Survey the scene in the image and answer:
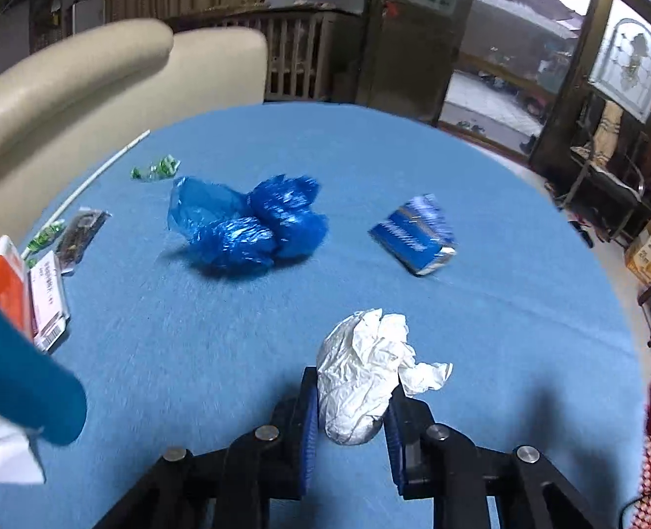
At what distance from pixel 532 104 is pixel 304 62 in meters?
1.928

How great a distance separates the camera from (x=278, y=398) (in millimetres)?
181

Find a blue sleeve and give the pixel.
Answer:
(9, 375)

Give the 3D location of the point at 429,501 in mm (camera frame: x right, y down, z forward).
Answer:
(63, 146, 136)

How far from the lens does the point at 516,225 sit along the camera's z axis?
0.345m

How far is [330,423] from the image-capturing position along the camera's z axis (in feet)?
0.301

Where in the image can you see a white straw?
[96,174]

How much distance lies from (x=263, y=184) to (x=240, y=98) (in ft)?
2.036

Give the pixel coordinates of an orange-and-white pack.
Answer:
(9, 286)

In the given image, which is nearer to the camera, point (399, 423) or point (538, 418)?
point (399, 423)

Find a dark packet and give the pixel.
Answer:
[83, 237]

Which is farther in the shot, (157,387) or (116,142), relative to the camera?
(116,142)

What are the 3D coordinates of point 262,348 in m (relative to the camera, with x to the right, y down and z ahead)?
(-0.045, 0.059, 0.205)

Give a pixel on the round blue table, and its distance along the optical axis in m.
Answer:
[520,316], 0.241 m

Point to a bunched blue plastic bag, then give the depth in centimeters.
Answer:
[250, 227], 22.4 centimeters

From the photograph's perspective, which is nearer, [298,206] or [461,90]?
[298,206]

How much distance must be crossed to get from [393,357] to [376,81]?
6.139 feet

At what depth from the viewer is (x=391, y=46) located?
1390 millimetres

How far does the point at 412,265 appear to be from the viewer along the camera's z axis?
0.854 feet

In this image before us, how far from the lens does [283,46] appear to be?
155.2 cm

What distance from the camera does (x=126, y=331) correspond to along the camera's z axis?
0.660 ft

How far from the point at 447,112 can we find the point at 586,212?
4.982 feet

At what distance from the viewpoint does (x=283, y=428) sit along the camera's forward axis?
2.95 inches
